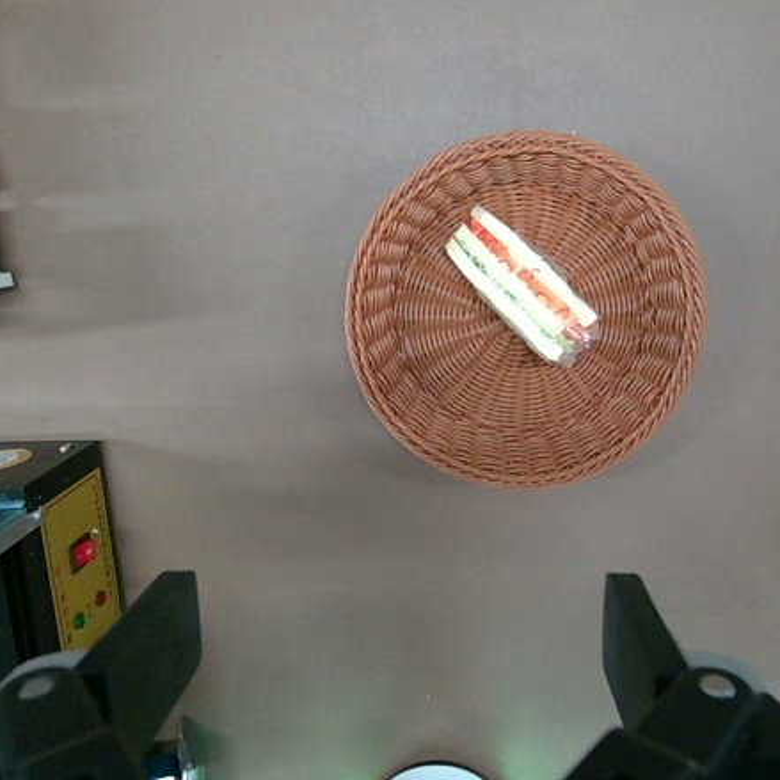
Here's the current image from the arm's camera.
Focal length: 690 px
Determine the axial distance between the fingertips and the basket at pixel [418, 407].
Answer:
437 millimetres
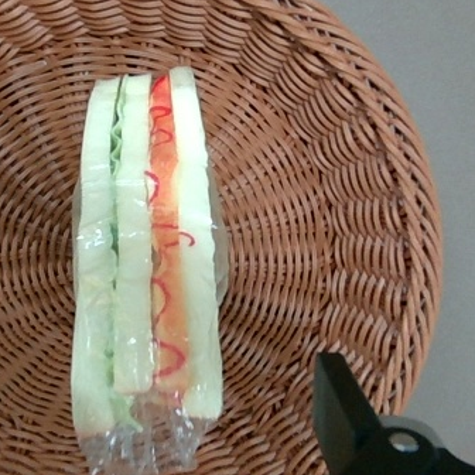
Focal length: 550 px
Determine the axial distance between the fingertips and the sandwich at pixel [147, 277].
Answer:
22 millimetres
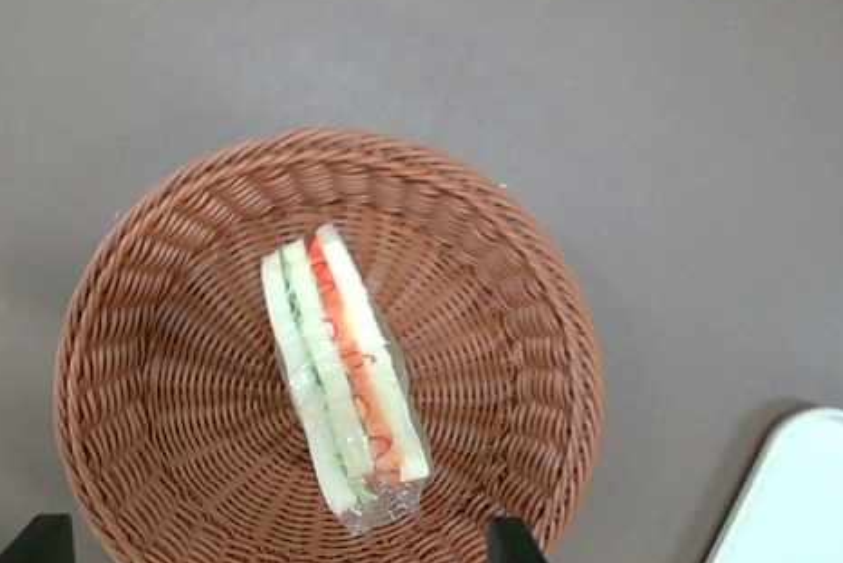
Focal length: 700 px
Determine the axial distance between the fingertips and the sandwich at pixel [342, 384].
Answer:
157 millimetres
